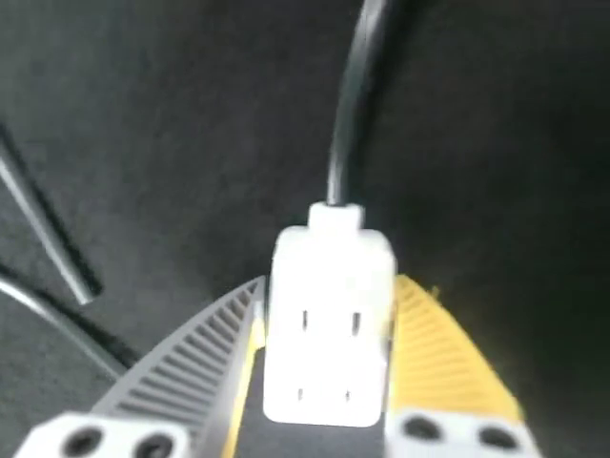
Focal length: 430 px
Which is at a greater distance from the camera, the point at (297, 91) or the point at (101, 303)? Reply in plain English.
It would be the point at (101, 303).

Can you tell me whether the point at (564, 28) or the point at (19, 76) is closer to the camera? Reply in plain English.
Should be the point at (564, 28).

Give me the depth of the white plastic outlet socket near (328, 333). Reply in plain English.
It's roughly 10.9 cm from the lens.

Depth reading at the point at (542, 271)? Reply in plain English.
Estimated at 11.7 cm.

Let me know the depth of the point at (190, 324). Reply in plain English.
It's 10.4 cm away.

